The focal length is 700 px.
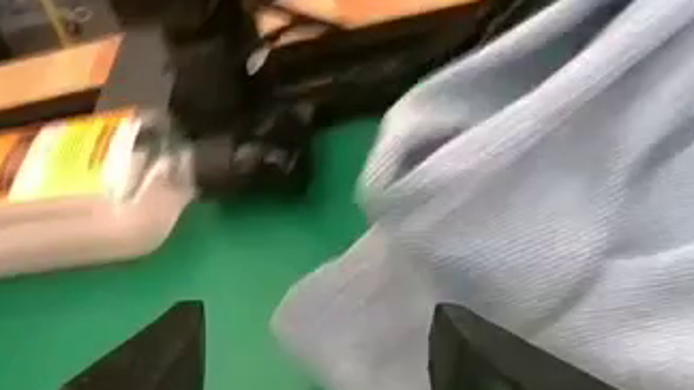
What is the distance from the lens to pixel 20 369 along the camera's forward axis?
293 mm

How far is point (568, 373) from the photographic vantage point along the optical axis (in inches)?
3.34

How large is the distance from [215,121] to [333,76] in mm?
83

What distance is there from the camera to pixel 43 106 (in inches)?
17.65

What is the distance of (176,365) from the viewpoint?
8.1cm

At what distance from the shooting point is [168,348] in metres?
0.085

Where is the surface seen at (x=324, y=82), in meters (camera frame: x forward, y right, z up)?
(0.395, -0.014, 0.063)

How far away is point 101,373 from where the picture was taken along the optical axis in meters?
0.075

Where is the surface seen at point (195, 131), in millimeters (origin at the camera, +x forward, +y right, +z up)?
(346, -77, 32)

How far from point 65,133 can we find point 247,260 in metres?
0.118

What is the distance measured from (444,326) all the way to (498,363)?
0.66 inches

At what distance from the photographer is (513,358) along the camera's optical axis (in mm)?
88

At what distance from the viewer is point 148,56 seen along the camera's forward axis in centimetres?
45.0

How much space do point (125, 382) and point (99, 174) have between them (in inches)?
10.20

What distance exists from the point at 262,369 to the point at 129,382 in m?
0.207

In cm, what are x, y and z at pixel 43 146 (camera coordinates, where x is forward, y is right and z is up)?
(33.8, -15.5, 2.5)

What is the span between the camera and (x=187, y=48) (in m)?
0.335

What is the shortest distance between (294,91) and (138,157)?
106mm
